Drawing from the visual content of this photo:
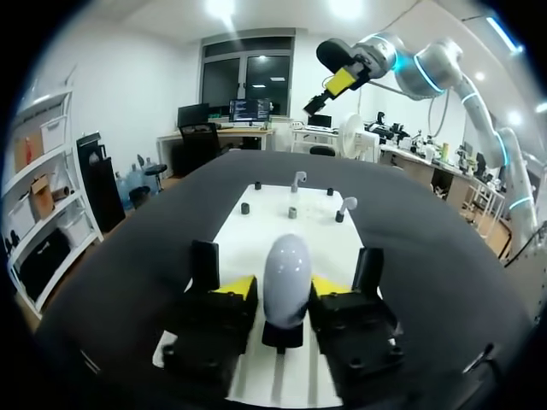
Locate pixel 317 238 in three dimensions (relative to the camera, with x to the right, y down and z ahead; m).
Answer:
(0.038, 0.032, 0.188)

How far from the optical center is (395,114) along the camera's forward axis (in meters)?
2.152

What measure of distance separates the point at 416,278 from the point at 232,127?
8.216 feet

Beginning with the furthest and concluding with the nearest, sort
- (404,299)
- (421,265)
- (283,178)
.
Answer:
(283,178) → (421,265) → (404,299)

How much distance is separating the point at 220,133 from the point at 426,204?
7.082 feet

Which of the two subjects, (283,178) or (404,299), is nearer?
(404,299)

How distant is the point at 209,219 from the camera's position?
22.5cm

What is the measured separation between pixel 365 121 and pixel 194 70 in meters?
3.090

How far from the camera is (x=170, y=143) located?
2.357 metres

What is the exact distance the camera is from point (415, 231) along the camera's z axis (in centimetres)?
21.5

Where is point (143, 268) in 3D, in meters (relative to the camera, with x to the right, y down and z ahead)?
(-0.139, 0.060, 0.134)

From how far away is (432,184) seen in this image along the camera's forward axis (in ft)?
4.309

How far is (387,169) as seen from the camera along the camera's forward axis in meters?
0.556

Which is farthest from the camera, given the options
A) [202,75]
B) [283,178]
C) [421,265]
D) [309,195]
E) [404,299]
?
[202,75]

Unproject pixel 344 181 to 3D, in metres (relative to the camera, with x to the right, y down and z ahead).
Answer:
(0.139, -0.061, 0.380)

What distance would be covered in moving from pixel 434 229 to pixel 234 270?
30.7cm

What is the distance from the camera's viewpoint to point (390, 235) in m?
0.207

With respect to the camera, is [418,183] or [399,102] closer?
[418,183]

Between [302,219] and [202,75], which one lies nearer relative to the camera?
[302,219]

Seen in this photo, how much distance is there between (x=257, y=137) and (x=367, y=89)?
189.1 cm

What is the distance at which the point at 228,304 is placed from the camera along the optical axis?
0.241 feet

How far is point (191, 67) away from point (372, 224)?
361.2 cm

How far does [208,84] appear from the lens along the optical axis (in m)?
2.459
